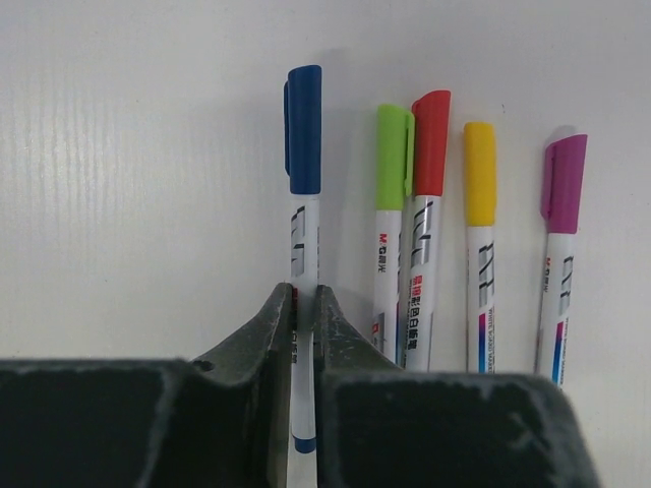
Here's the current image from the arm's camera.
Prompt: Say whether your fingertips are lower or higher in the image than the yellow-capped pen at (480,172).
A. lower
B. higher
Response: A.

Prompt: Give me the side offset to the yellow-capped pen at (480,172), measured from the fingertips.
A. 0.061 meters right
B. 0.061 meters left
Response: A.

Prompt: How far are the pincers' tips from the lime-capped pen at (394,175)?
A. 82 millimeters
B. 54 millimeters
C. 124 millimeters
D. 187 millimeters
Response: B.

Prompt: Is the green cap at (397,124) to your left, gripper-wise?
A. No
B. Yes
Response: A.

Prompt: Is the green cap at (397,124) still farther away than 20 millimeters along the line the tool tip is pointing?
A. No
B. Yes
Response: B.

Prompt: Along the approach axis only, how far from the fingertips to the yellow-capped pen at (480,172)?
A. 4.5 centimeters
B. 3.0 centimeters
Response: A.

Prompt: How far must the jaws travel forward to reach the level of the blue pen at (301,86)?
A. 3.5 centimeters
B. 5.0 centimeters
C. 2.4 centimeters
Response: A.

